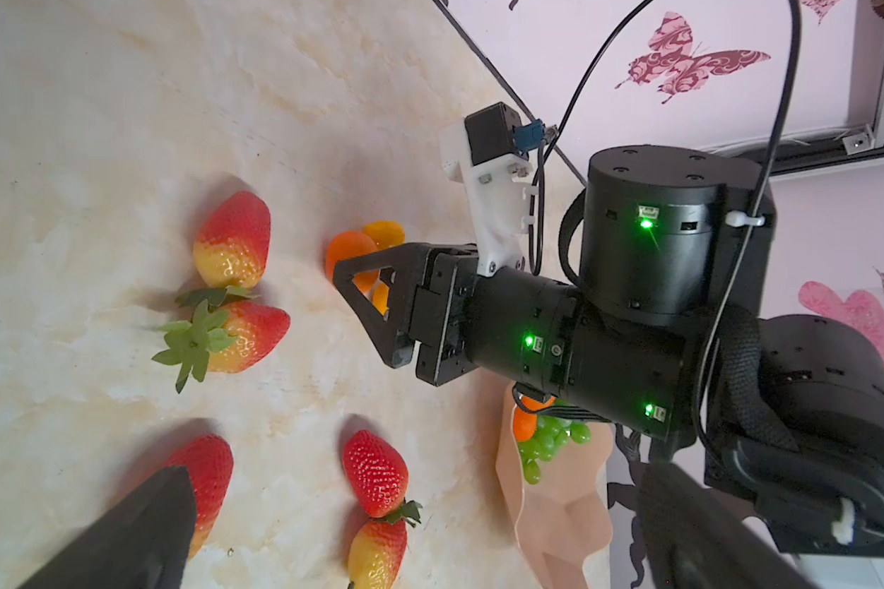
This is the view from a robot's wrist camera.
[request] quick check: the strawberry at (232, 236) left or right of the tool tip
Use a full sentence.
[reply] The strawberry at (232, 236) is positioned to the gripper's left.
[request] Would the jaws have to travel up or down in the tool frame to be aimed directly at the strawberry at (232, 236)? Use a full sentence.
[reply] For pointing at the strawberry at (232, 236), the required vertical shift in the gripper's own frame is down.
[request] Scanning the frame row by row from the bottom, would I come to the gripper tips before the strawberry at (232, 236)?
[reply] Yes.
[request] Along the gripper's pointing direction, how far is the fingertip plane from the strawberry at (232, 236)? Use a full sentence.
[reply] The forward offset of the strawberry at (232, 236) from the gripper's fingertips along the gripper's pointing direction is 15.8cm.
